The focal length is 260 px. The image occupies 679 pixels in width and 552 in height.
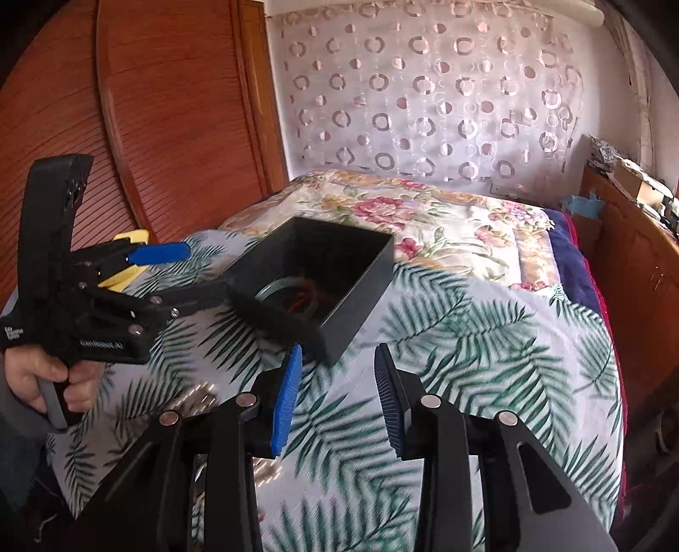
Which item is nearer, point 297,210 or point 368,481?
point 368,481

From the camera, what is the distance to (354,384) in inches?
7.69

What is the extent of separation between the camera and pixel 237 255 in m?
0.36

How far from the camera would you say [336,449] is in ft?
0.51

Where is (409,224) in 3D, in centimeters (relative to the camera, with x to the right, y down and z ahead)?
(26.4, -22.9, 93.2)

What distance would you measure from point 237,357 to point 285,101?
2.29m

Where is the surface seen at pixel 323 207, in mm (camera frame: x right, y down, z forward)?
(-64, -338, 1090)

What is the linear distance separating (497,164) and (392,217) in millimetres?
1216

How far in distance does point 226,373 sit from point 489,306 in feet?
0.86

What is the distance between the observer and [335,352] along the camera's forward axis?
0.20 m

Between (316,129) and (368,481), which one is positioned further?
(316,129)

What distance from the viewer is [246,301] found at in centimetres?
21.2

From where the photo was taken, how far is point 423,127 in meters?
1.56

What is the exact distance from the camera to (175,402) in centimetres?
18.6

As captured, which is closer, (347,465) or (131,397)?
(347,465)

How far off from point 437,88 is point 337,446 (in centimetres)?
198.9

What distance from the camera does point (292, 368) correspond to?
3.98 inches

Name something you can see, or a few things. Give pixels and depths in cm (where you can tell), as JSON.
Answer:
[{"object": "bangle", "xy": [276, 289]}, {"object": "box", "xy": [360, 289], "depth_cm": 20.7}]
